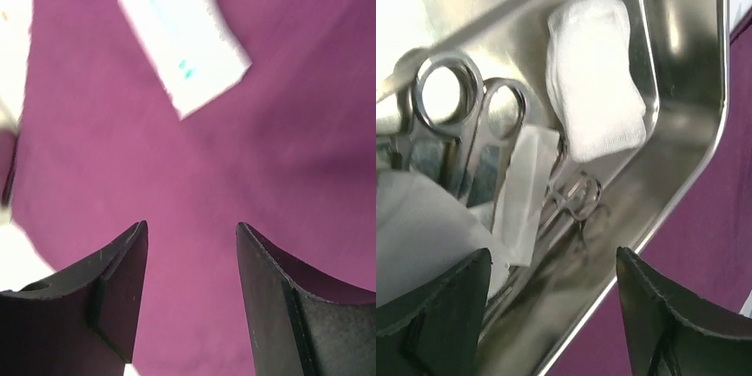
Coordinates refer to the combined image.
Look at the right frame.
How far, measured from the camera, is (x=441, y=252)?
0.131 metres

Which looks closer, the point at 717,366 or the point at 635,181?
the point at 717,366

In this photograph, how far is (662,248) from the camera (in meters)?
0.306

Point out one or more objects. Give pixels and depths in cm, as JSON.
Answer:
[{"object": "steel tray", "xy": [689, 115], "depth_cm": 22.2}]

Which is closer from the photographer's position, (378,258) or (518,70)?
(378,258)

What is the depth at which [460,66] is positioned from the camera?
12.8cm

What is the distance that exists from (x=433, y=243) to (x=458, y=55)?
71 millimetres

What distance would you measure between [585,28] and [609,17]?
16 millimetres

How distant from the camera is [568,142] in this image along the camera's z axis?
175mm

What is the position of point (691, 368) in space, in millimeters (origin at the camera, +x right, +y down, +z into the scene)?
(24, 33, 60)

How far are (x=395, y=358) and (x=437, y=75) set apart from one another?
3.77 inches

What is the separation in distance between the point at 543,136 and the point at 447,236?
64 millimetres

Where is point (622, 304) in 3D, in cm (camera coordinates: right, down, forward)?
(2.3, 4.5, 12.9)

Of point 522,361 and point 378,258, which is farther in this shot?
point 522,361

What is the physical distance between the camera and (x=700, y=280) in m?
0.418

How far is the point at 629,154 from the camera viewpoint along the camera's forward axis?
0.226 m

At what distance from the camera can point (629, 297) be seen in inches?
4.53

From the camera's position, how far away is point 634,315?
0.109 meters
